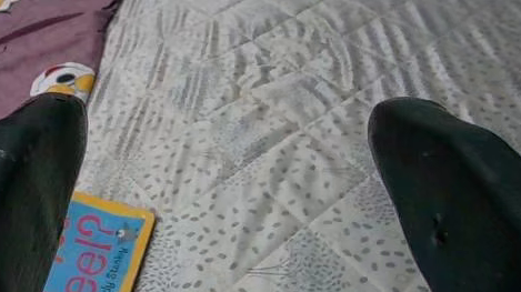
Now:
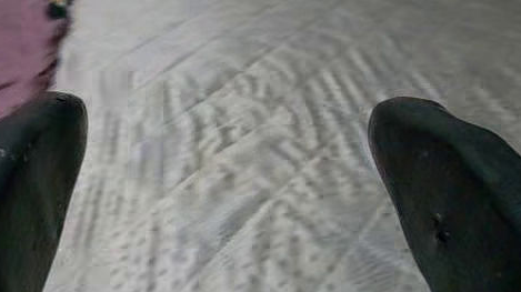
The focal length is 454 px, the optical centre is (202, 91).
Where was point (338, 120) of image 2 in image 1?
[378, 67]
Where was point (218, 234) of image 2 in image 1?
[241, 156]
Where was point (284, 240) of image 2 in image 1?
[302, 167]
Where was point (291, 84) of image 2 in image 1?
[338, 32]
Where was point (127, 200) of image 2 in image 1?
[165, 120]
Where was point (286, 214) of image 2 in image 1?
[308, 146]
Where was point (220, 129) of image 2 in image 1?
[261, 67]
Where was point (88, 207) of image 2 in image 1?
[132, 122]
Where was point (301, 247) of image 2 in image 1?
[316, 174]
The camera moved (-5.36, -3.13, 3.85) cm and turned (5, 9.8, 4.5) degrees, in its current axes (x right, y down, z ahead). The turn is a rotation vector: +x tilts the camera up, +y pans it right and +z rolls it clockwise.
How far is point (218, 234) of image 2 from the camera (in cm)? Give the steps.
Same point in image 1: (241, 156)
Lens distortion: small
With the camera's turn undone = (241, 156) rotated by (-5, -9.8, -4.5) degrees = (170, 197)
Parallax in x = 170 - 218 = -48 px
Pixels from centre = 170 - 202 = -32 px
Depth = (focal length * move right - pixels from centre * move ahead) / parallax = (454 * (-5.36) - (-32) * 3.85) / (-48) = (-2433.44 - (-123.2)) / (-48) = -2310.24 / (-48) = 48.1 cm
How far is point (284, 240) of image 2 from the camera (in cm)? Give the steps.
Same point in image 1: (302, 167)
Lens distortion: small
With the camera's turn undone = (302, 167) rotated by (-5, -9.8, -4.5) degrees = (231, 201)
Parallax in x = 231 - 284 = -53 px
Pixels from centre = 231 - 202 = 29 px
Depth = (focal length * move right - pixels from centre * move ahead) / parallax = (454 * (-5.36) - 29 * 3.85) / (-53) = (-2433.44 - 111.65) / (-53) = -2545.09 / (-53) = 48.0 cm
